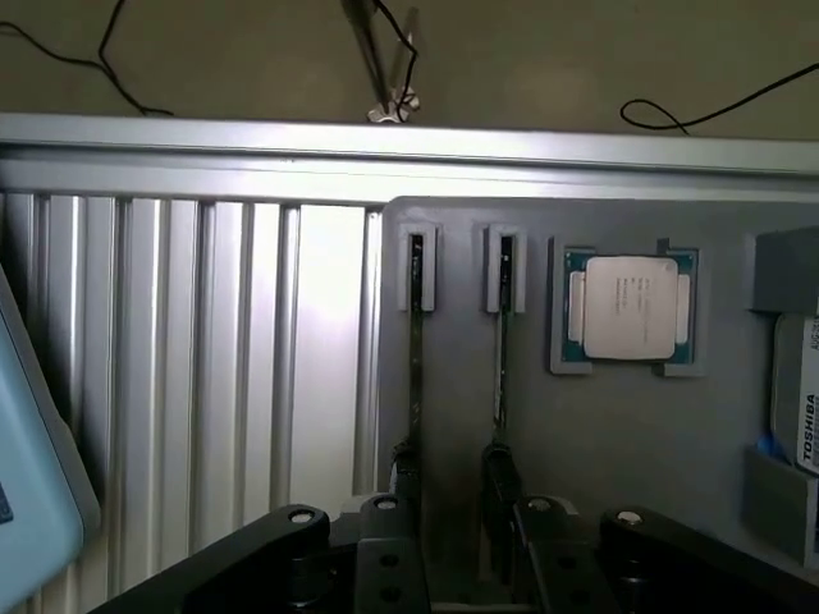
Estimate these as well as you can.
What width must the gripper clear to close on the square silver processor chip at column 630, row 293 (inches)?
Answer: ~1.5 in
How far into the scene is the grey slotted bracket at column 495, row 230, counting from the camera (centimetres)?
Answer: ~19.6 cm
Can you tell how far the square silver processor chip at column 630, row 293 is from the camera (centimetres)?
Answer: ~20.3 cm
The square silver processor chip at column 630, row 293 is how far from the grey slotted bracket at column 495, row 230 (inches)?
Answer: ~2.4 in
